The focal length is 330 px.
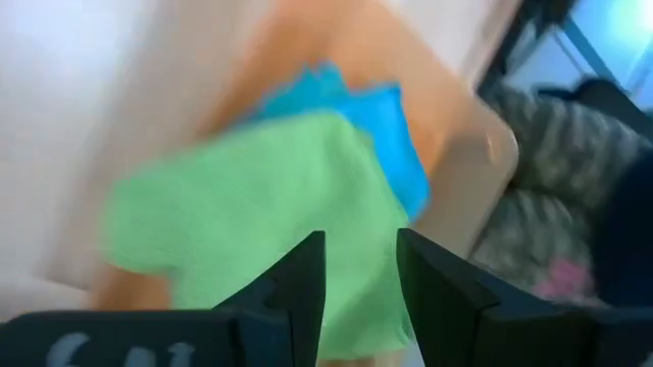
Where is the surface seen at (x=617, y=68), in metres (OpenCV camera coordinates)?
(1.378, -0.566, 1.564)

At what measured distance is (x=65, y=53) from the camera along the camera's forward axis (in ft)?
0.592

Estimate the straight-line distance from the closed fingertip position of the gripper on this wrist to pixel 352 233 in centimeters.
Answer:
9.0

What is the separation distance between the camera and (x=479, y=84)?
0.963ft

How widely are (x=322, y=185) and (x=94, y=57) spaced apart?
0.148 m

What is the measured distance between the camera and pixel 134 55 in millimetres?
192

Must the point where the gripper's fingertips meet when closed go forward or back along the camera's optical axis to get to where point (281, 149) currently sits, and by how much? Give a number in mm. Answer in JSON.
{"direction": "forward", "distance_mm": 66}

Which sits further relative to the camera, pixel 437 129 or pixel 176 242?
pixel 437 129

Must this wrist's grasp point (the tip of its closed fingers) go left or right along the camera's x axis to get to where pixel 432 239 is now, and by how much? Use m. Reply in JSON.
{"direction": "right", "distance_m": 0.067}

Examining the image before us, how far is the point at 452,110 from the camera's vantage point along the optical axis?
0.239 m

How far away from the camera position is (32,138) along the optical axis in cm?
18.1

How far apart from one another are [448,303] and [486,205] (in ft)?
0.589

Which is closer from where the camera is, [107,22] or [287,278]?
[287,278]

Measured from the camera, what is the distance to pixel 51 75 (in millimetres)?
179

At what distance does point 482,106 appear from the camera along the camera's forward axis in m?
0.216

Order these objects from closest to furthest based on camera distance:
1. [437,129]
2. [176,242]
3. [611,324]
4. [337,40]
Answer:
1. [611,324]
2. [176,242]
3. [337,40]
4. [437,129]

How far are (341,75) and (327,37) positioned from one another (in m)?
0.028

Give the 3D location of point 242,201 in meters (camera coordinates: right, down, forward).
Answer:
(-0.044, 0.007, 0.167)

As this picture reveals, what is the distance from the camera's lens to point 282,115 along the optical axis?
0.203 meters

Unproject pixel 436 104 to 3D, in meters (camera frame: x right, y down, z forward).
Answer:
(0.080, -0.062, 0.247)

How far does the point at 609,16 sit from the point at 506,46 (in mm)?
1737

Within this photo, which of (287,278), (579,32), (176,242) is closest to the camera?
(287,278)

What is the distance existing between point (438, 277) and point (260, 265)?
11.9 centimetres

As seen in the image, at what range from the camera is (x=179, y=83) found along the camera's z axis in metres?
0.204

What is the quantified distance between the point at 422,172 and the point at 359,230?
81 millimetres

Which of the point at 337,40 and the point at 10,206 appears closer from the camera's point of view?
the point at 10,206

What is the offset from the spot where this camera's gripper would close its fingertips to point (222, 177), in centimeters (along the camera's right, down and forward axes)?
(-6.2, -2.4, 5.2)
